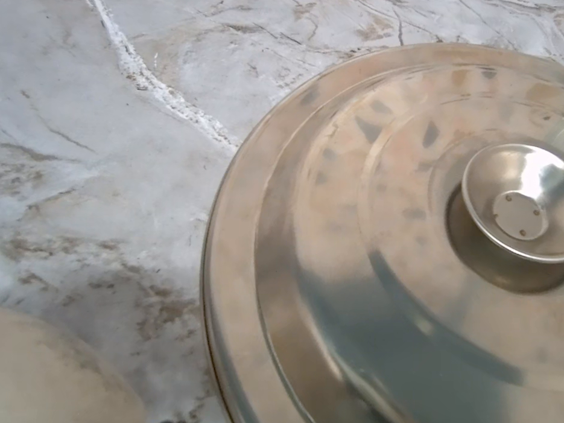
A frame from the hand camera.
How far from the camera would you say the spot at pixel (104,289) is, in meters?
0.174 meters.

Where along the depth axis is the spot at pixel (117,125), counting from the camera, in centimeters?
22.3 centimeters.

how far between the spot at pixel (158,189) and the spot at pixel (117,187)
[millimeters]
18 millimeters.

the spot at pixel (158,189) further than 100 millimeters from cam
Yes.

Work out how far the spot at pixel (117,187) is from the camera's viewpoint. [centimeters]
20.2 centimeters.

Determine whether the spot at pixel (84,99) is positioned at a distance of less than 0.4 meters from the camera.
Yes.

